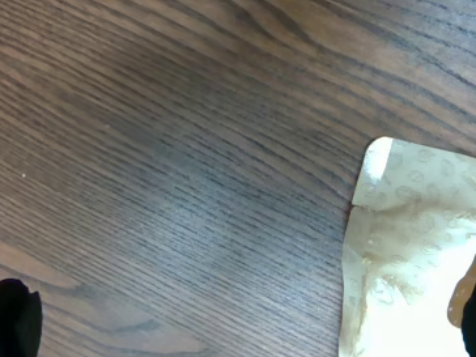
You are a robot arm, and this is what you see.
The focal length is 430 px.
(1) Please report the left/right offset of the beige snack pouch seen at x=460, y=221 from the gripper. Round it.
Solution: 0.08 m right
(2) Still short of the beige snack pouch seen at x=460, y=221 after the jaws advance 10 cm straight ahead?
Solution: no
